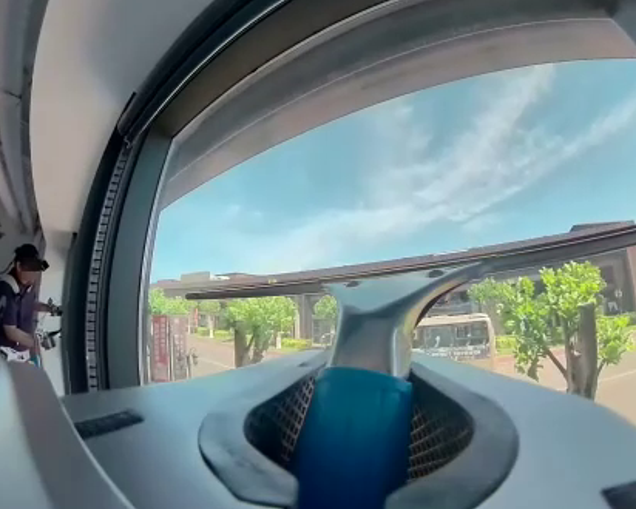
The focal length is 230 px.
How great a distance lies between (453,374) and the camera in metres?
0.07

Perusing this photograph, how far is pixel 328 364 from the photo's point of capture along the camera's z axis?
3.43 inches

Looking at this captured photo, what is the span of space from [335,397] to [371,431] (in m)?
0.02

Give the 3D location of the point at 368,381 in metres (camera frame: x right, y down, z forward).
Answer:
(0.016, 0.045, 0.076)

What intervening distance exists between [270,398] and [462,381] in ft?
0.21

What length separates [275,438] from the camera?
2.72 inches

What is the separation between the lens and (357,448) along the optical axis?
0.07 m

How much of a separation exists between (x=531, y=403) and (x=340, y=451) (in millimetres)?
64

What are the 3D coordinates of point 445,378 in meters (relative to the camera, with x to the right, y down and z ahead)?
(0.045, 0.047, 0.072)

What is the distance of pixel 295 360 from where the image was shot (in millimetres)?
92

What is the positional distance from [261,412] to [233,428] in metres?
0.01

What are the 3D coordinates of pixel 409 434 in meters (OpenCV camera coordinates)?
(0.032, 0.069, 0.072)

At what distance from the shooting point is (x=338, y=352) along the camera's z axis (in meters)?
0.09

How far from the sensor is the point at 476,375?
0.229ft

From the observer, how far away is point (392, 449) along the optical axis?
0.07 meters

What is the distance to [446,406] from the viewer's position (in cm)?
6.2
